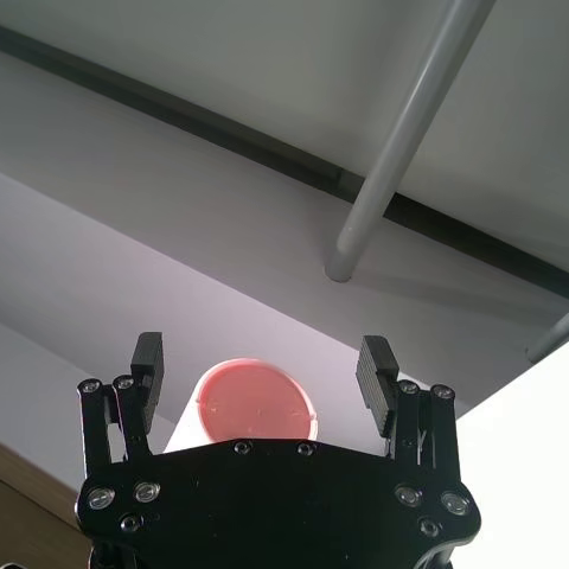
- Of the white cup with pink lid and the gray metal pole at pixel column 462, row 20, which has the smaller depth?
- the white cup with pink lid
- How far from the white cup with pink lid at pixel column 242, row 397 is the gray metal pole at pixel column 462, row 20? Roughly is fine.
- 56 cm
